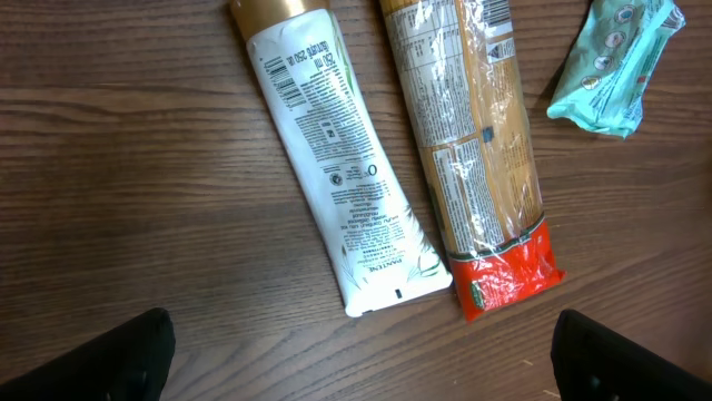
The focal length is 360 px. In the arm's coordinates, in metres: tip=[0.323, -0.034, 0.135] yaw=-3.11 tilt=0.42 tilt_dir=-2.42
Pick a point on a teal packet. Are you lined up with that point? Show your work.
Teal packet: at (631, 26)
Spot straight below the gripper: (281, 212)
Error right in the image ≈ 0.248 m
Error up in the image ≈ 0.128 m
Image right, in the arm's axes = (cos(yaw), sin(yaw)) = (cos(-3.11), sin(-3.11)) = (-1.000, -0.032)
Image up, in the arm's axes = (-sin(yaw), cos(yaw)) = (0.032, -1.000)
Move = error right * image right + error up * image up = 0.248 * (-1.000, -0.032) + 0.128 * (0.032, -1.000) = (-0.244, -0.136) m
Target = tip + move = (0.323, -0.034) + (-0.244, -0.136) = (0.079, -0.170) m
Distance to move = sqrt((-0.244)^2 + (-0.136)^2) = 0.279 m
Lined up (within 0.02 m)? 0.279 >= 0.02, so no
